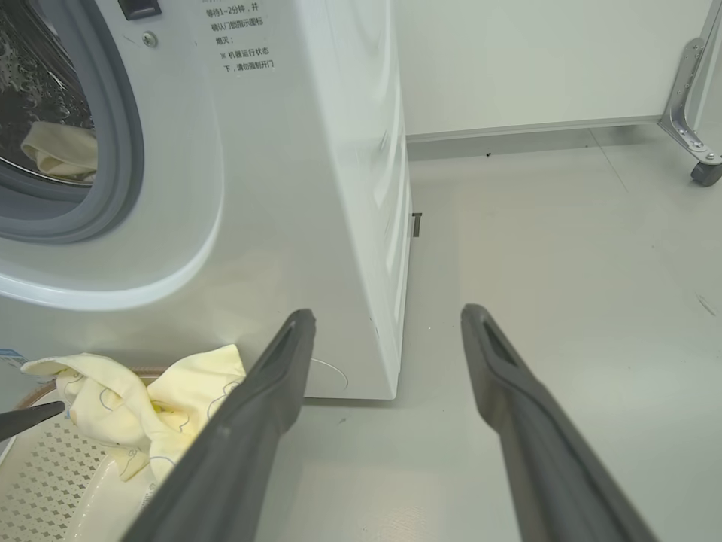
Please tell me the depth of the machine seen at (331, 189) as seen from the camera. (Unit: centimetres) Maybe 25.7 cm.
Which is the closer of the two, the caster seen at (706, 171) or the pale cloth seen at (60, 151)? Pretty sure it's the pale cloth.
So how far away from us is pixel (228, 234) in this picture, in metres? I'd say 0.303 m.
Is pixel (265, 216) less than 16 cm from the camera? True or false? false
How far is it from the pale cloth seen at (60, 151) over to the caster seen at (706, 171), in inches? Somewhere around 41.9 in.
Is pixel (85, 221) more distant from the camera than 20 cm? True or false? true
